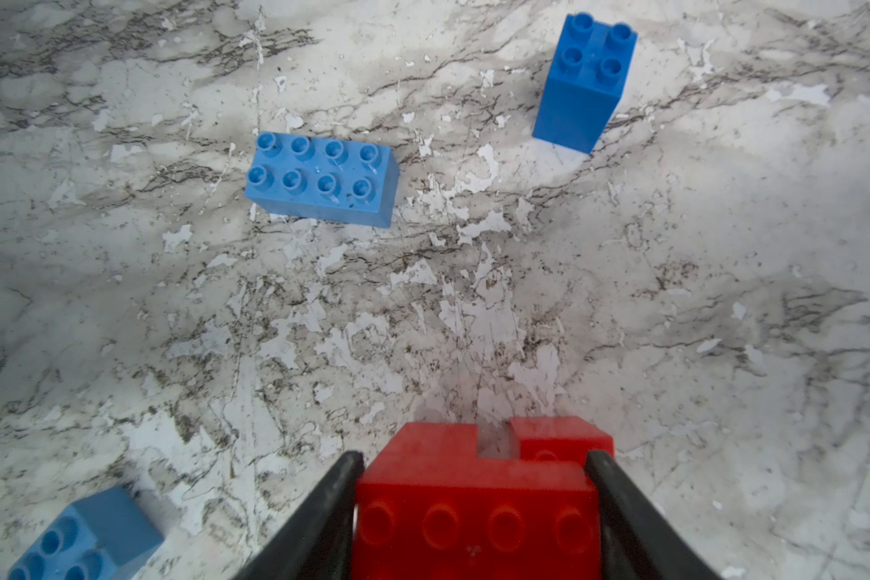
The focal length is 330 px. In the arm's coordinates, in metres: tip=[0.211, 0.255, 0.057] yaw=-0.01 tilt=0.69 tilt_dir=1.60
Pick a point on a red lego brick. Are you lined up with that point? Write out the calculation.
Red lego brick: pixel (459, 516)
Spot straight below the gripper: (468, 474)
Gap right in the image ≈ -0.001 m
Gap up in the image ≈ -0.001 m
Image right, in the arm's axes = (cos(yaw), sin(yaw)) = (cos(-0.01), sin(-0.01)) = (1.000, -0.010)
Image up, in the arm's axes = (-sin(yaw), cos(yaw)) = (0.010, 1.000)
Move = gap right × image right + gap up × image up = -0.001 × (1.000, -0.010) + (-0.001) × (0.010, 1.000) = (-0.001, -0.001) m
New position = tip + move = (0.211, 0.255) + (-0.001, -0.001) = (0.210, 0.254) m
Distance to move = √((-0.001)² + (-0.001)²) = 0.001 m
Lined up (within 0.02 m)? 0.001 < 0.02, so yes
